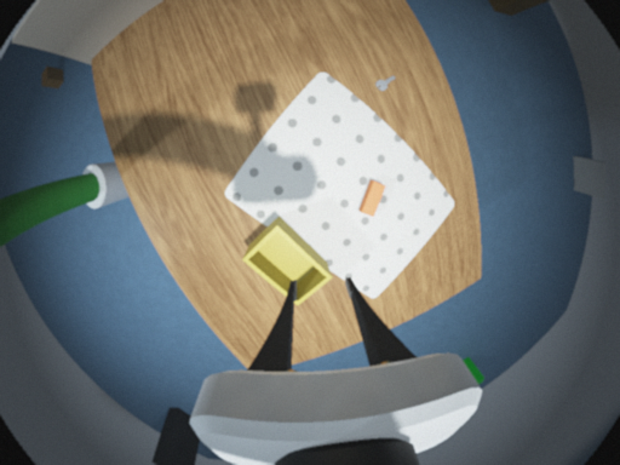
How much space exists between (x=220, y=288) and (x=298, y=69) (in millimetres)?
408

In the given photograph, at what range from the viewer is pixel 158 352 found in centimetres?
156.2

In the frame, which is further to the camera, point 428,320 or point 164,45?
point 428,320

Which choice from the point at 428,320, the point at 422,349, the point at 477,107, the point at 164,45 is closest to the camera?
the point at 164,45

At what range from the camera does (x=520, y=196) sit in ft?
4.419

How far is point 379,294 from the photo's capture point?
428 millimetres

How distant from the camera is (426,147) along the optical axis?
1.112 feet

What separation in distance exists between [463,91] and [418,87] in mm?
1345

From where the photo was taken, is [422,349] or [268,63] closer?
[268,63]

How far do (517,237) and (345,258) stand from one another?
2.207 m

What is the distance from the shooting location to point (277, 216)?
359 millimetres

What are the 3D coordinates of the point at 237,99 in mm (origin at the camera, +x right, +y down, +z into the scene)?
(-112, -206, 293)

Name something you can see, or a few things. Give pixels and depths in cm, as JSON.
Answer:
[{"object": "key", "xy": [384, 84], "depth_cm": 29.7}, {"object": "bin", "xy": [287, 260], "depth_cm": 38.2}, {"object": "block", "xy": [372, 197], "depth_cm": 34.3}]

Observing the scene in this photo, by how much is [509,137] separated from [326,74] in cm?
188.0

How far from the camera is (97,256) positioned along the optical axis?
3.988 ft

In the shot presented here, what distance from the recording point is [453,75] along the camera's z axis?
3.349 ft

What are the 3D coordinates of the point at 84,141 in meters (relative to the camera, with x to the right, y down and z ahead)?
(-1.651, -0.668, 0.930)

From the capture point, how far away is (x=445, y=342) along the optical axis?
1.788 meters
